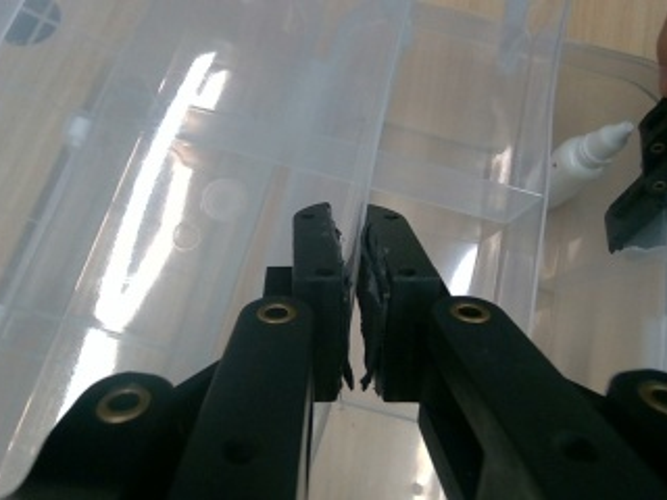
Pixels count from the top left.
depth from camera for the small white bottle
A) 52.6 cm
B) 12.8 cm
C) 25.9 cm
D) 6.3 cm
C
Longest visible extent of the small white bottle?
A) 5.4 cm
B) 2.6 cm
A
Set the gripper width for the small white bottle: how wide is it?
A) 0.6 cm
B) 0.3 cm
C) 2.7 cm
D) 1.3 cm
C
